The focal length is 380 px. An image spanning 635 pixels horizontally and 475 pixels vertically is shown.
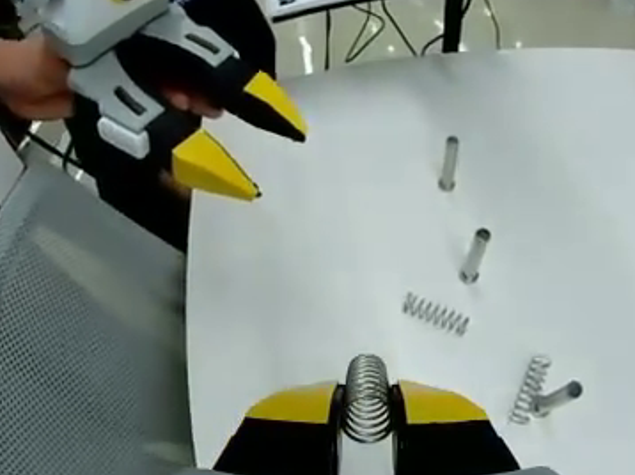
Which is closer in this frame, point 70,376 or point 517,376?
point 70,376

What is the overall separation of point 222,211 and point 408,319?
0.689 ft

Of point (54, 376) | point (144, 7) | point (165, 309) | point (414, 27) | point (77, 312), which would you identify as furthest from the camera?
point (414, 27)

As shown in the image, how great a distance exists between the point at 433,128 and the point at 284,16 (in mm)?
212

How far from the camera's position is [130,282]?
0.948 ft

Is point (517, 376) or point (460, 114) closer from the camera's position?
point (517, 376)

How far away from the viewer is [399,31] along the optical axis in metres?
2.166

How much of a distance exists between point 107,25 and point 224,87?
8.0 centimetres

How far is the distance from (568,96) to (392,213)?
0.335 meters

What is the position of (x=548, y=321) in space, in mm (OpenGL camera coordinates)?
(181, -69, -251)

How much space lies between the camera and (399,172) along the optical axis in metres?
0.366

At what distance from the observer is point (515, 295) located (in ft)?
0.885

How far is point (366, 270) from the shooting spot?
30.7cm

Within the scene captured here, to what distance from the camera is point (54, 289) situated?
0.724 feet

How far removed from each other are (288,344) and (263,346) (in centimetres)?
2.0

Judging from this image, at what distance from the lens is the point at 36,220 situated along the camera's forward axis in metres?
0.220

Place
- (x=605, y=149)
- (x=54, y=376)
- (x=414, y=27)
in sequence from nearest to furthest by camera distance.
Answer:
1. (x=54, y=376)
2. (x=605, y=149)
3. (x=414, y=27)

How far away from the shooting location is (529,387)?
0.739ft

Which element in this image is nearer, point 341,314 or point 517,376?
point 517,376

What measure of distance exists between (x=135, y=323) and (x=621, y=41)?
3.515 metres

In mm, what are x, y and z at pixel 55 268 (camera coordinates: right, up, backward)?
(-193, -24, -226)

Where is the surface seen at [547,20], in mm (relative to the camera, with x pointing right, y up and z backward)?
(1789, 1739, -2204)

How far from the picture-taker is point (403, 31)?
7.187 ft
